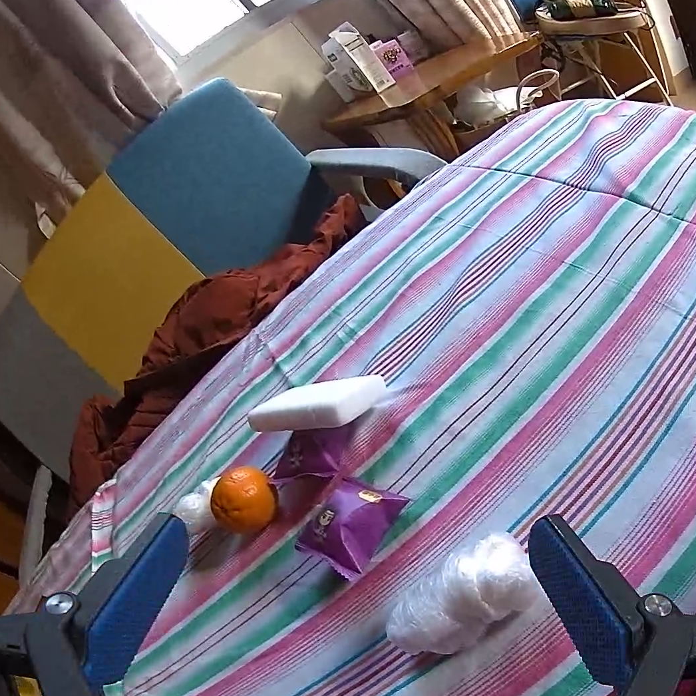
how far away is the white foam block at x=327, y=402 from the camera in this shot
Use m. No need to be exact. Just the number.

0.26

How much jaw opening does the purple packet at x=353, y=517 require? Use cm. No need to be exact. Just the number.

4

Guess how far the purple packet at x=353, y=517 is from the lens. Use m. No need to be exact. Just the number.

0.22

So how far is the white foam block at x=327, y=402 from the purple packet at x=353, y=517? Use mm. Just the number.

75

